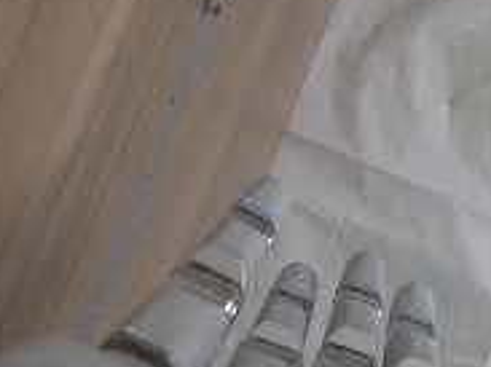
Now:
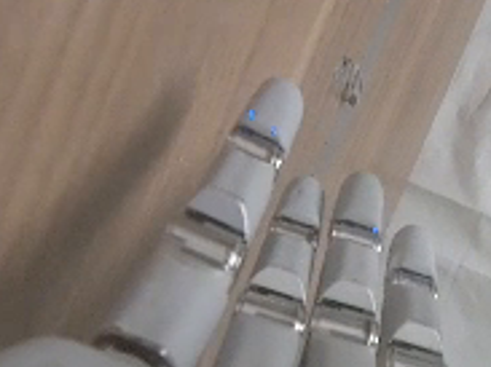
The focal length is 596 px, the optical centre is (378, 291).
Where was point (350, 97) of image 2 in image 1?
[213, 7]
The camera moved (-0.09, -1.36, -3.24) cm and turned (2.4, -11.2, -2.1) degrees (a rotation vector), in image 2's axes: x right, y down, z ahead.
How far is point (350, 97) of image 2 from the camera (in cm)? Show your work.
Match in image 1: (213, 7)
Lens distortion: small, but non-square pixels can throw off triangulation
Estimated depth ≈ 31.8 cm
